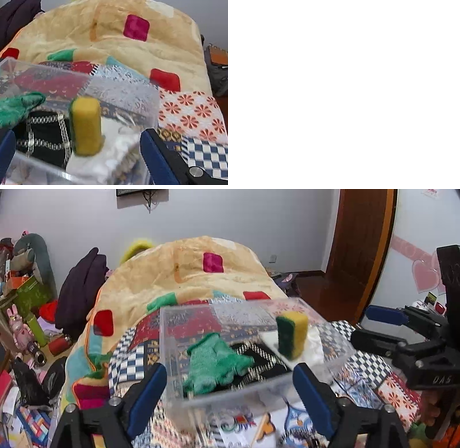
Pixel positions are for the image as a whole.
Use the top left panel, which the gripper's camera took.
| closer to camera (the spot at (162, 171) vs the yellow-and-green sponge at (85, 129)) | The spot at (162, 171) |
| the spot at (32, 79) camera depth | 31.7 cm |
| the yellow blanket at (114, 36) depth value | 64.2 cm |
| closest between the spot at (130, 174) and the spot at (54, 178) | The spot at (54, 178) |
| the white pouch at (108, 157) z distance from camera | 20.4 cm |
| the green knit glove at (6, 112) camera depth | 21.9 cm |
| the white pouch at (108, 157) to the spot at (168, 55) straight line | 48.3 cm |
